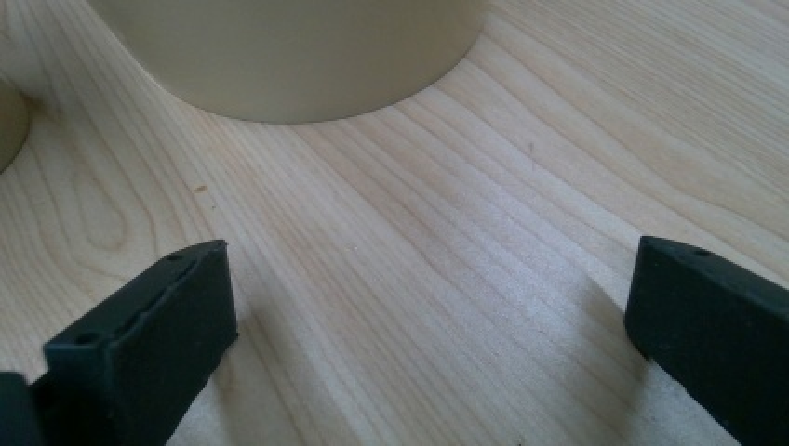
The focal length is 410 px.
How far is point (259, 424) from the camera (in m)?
0.086
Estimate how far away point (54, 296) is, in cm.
9.9
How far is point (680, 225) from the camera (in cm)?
10.7
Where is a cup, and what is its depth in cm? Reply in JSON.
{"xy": [274, 60], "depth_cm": 10.0}
